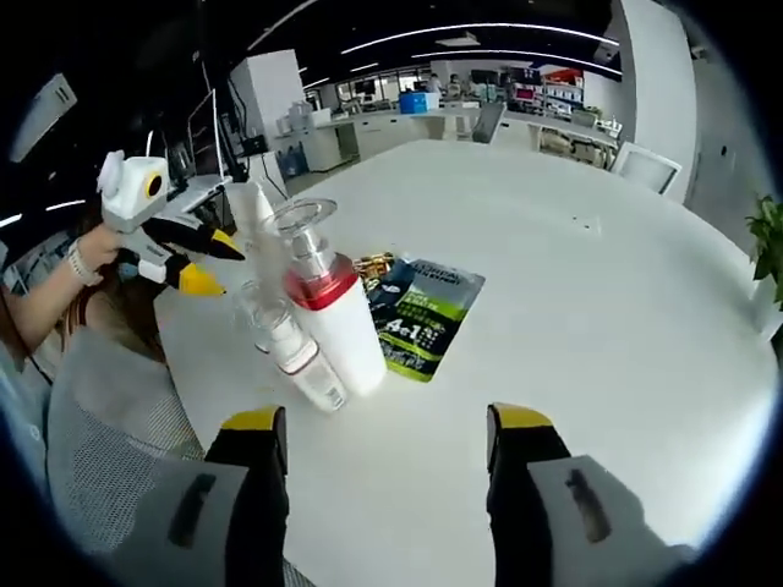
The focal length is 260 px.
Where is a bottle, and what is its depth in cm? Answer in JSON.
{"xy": [322, 284], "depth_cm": 13.4}
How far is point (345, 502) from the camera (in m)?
0.147
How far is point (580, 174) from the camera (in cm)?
55.7
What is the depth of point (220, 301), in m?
0.356
